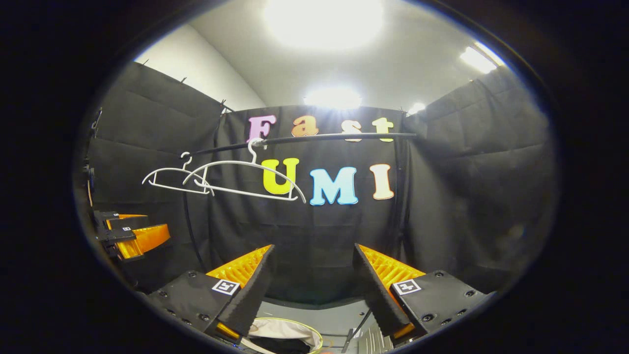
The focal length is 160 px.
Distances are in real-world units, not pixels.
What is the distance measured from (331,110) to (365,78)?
1.67m

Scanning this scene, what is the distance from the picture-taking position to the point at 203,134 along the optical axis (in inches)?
41.19

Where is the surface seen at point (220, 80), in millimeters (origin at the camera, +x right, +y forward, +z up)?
(-1506, 1633, 1785)

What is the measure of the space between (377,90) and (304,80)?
135.9 centimetres

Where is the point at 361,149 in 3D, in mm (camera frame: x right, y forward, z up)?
(355, 1157, 276)

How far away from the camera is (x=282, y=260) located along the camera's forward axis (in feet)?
3.15

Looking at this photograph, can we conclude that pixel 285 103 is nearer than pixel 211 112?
No

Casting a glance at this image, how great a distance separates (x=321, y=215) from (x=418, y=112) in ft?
4.09

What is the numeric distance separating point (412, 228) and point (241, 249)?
4.025 feet

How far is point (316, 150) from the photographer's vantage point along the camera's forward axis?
1.18 metres

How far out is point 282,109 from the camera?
131.6cm

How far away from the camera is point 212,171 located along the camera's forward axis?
113.7cm

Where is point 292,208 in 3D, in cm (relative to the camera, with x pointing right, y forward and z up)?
(-16.5, 106.5, -21.6)

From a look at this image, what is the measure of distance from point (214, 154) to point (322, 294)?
158.7 cm

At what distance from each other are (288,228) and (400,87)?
310.2cm

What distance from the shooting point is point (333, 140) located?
1196 millimetres

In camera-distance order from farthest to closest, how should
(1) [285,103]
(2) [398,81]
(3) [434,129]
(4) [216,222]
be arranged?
(1) [285,103], (2) [398,81], (4) [216,222], (3) [434,129]

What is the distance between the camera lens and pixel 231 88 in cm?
194.0

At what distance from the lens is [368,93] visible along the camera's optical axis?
8.068 ft

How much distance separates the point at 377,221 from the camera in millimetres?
1012

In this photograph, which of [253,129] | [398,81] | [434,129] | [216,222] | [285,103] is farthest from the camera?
[285,103]

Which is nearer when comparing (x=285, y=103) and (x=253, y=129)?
(x=253, y=129)

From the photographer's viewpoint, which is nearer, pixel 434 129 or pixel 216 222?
pixel 434 129
